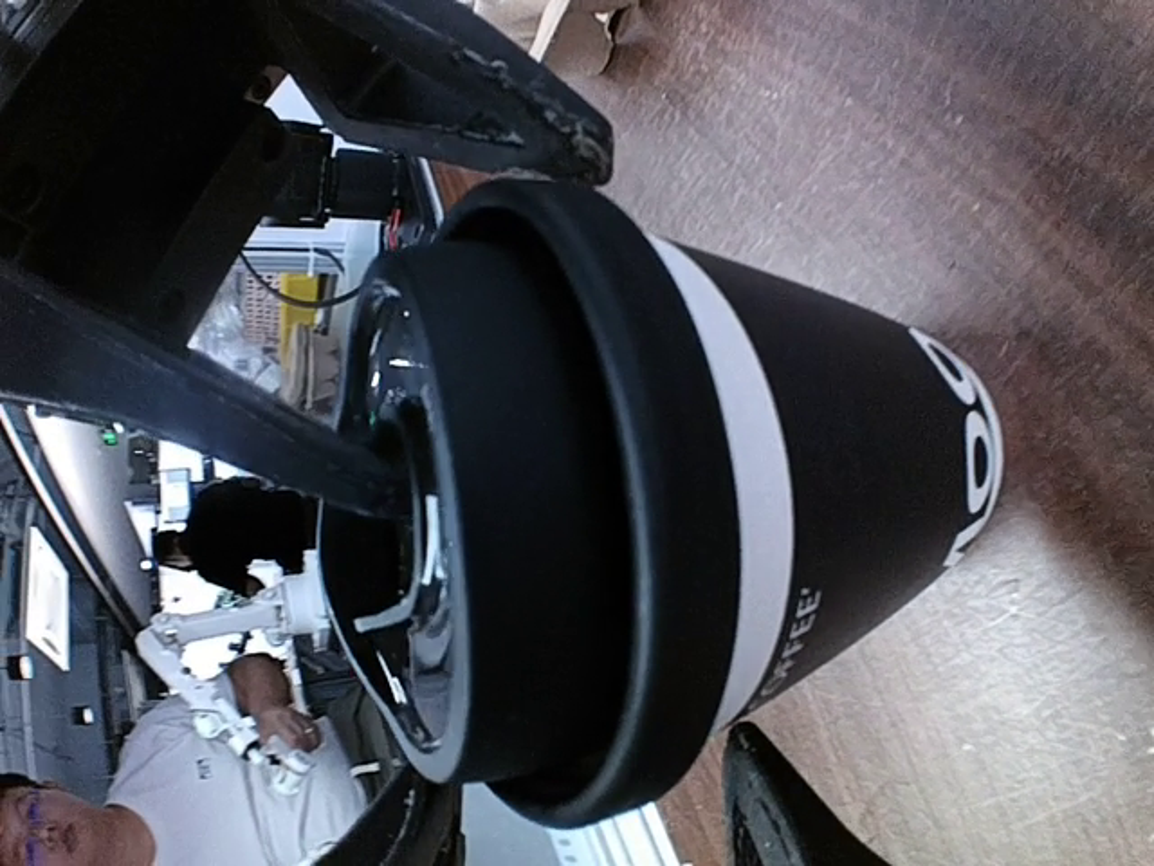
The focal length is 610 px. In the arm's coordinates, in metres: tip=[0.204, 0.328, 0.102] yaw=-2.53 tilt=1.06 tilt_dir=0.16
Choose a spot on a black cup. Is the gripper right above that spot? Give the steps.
Black cup: at (691, 468)
Where the gripper would land: (897, 625)
Gap right in the image ≈ 0.040 m, after correcting for the viewing angle (in raw pixels, the point is left of the landing spot)
Gap up in the image ≈ 0.052 m
Image right, in the arm's axes = (cos(yaw), sin(yaw)) = (cos(-2.53), sin(-2.53)) = (-0.819, -0.574)
Image up, in the arm's axes = (-sin(yaw), cos(yaw)) = (0.574, -0.819)
Move = gap right × image right + gap up × image up = 0.040 × (-0.819, -0.574) + 0.052 × (0.574, -0.819) = (-0.003, -0.066) m
Goal = tip + move = (0.204, 0.328) + (-0.003, -0.066) = (0.201, 0.262) m
Length of the move = √((-0.003)² + (-0.066)²) = 0.066 m
Lined up (within 0.02 m)? 0.066 ≥ 0.02, so no
